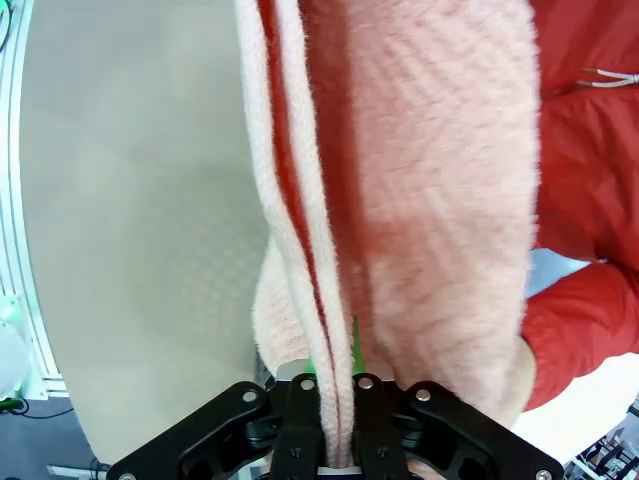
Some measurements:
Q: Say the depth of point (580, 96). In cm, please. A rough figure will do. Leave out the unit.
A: 25
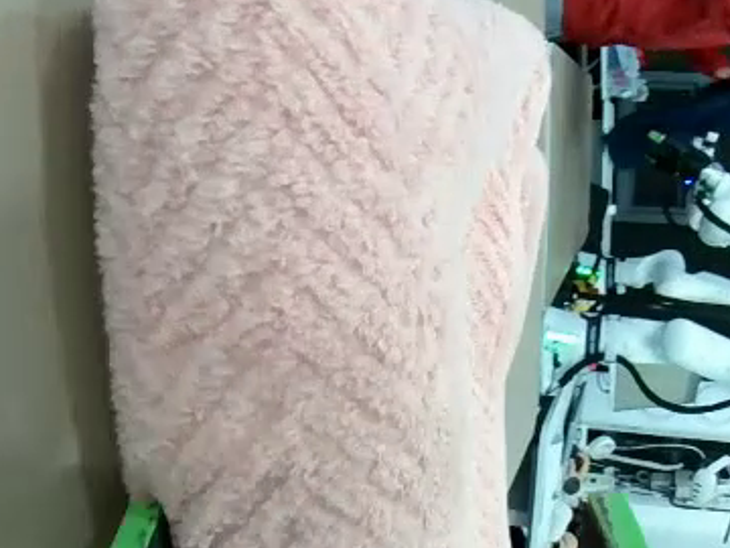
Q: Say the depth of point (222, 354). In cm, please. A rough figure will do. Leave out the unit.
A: 12
